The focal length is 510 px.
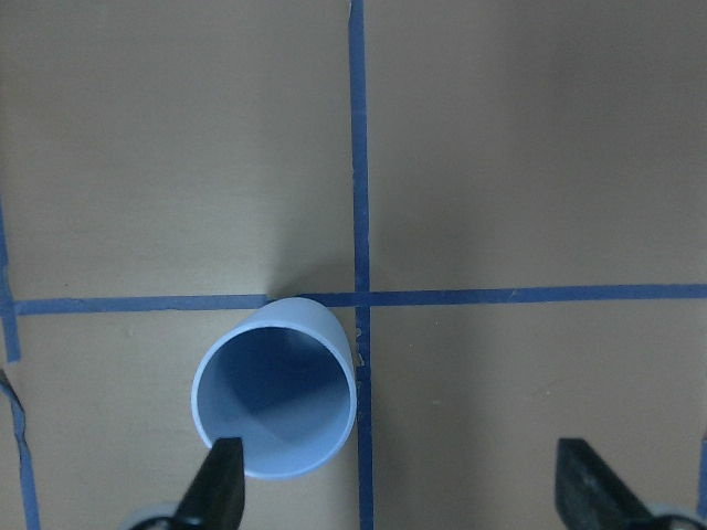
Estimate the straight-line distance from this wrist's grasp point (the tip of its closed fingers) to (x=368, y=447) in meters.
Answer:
0.18

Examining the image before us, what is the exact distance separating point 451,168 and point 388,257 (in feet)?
0.21

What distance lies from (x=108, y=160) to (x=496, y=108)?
22.4 centimetres

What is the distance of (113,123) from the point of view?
29.2cm

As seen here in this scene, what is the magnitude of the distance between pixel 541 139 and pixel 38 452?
14.46 inches

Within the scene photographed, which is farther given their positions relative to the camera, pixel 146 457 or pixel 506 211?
pixel 146 457

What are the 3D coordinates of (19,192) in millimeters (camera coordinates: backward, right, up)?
(-299, -199, 42)

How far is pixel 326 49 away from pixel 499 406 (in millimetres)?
238

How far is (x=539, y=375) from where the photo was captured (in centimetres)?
31.7

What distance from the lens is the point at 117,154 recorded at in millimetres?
295

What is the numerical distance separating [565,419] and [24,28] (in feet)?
1.29

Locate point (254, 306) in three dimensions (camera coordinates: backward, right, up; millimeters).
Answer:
(-310, -63, -26)

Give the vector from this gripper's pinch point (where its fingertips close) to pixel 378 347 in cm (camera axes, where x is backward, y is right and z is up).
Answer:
(-15.4, 0.0, 0.7)

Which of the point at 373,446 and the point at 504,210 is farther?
the point at 373,446

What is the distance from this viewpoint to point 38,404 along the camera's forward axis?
0.32 metres

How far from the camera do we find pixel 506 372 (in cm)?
31.6

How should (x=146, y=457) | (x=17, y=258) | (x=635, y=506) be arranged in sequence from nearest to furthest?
(x=635, y=506), (x=17, y=258), (x=146, y=457)

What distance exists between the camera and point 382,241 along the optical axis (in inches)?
11.91

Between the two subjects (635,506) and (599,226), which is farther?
(599,226)

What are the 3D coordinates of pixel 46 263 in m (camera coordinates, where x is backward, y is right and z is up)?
(-0.306, -0.187, 0.000)

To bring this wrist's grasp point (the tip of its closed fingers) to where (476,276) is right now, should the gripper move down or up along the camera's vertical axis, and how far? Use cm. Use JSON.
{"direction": "up", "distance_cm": 5.1}

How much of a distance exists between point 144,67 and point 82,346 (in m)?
0.17

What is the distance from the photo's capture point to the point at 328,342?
236 millimetres

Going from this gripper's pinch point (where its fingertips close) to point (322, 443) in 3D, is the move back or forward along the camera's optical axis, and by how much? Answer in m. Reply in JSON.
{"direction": "forward", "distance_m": 0.091}

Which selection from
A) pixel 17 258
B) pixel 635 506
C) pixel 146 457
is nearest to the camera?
pixel 635 506

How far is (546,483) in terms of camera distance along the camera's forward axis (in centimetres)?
32.9

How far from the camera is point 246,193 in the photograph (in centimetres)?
29.8
